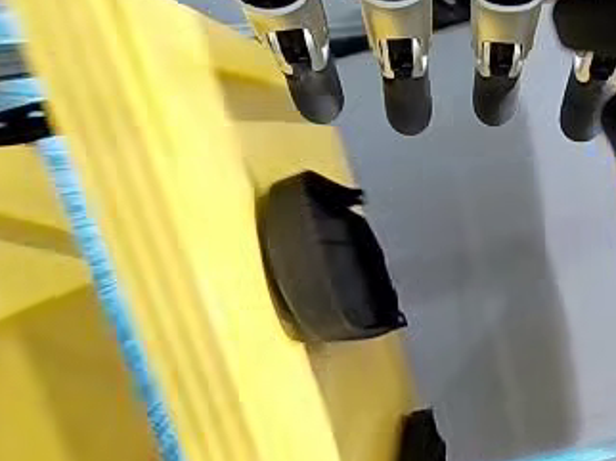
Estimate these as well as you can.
Tell me which of the surface at (146, 232) and the surface at (50, 429) is more distant from the lens.
Answer:
The surface at (50, 429).
How do the surface at (530, 396) and the surface at (132, 207) compare, which is closer to the camera?
Answer:
The surface at (132, 207).
So how far away from us is the surface at (169, 255) in this picture?
Answer:
0.115 m.
The surface at (559, 278): less than 1 m from camera? Yes or no?
Answer:
Yes.
